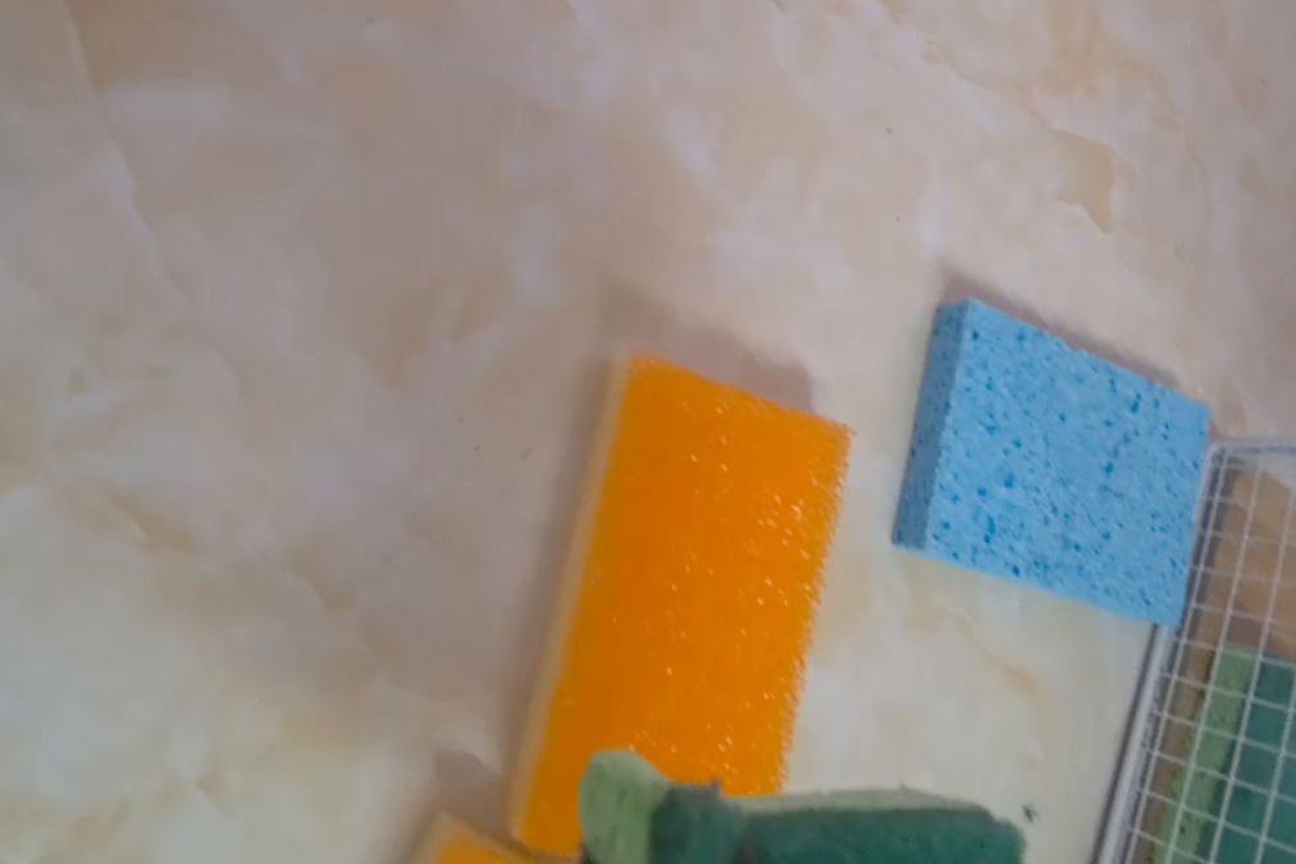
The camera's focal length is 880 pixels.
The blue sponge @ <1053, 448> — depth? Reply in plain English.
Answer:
Estimated at 286 mm.
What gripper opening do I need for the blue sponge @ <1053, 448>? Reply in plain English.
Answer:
I'd estimate 76 mm.
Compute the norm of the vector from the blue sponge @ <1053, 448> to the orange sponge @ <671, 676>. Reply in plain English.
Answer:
approx 150 mm
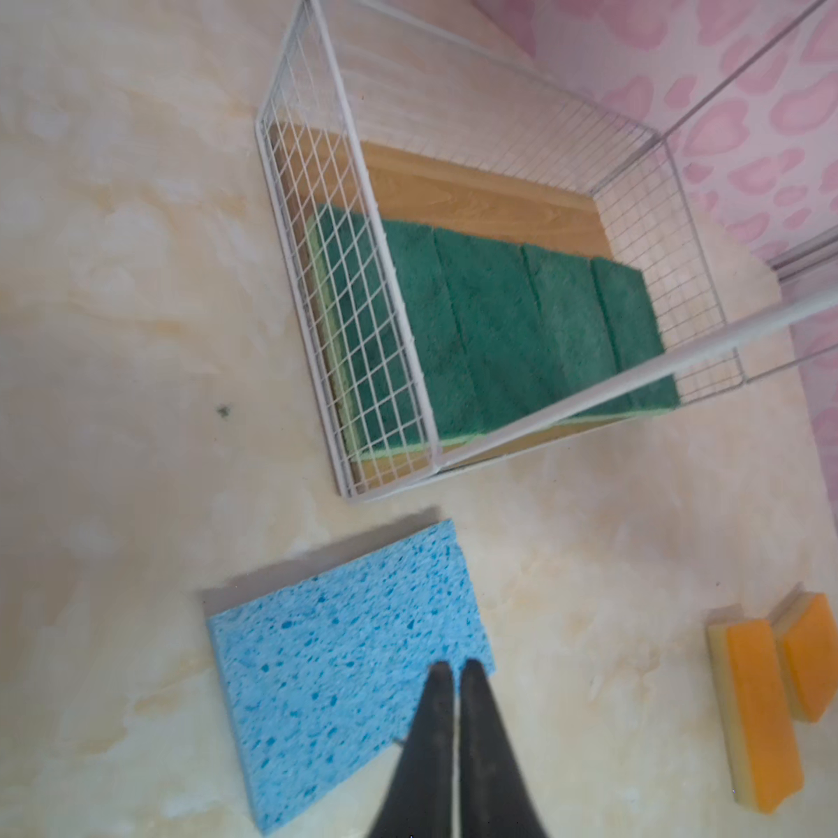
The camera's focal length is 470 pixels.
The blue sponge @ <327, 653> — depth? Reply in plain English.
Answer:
Estimated at 197 mm.
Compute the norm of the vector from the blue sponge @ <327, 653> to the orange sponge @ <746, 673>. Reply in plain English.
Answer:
approx 335 mm
